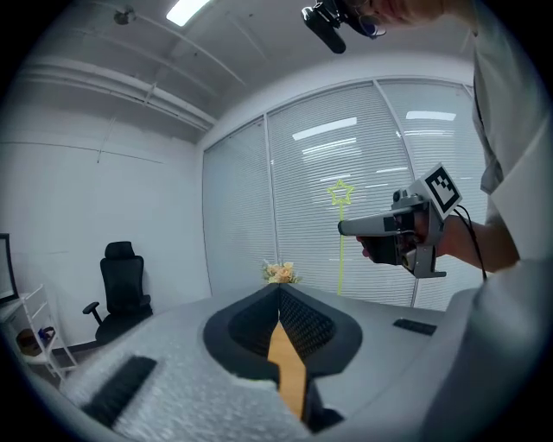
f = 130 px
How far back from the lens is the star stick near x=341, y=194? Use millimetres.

Its depth is about 874 millimetres.

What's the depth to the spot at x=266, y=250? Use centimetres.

About 116 centimetres from the camera.

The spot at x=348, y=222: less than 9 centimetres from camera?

nope

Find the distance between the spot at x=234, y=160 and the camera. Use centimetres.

Roughly 138 centimetres from the viewpoint.

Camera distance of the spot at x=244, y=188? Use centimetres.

About 130 centimetres.

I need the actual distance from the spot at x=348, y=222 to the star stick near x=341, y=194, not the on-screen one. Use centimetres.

My estimate is 80 centimetres.

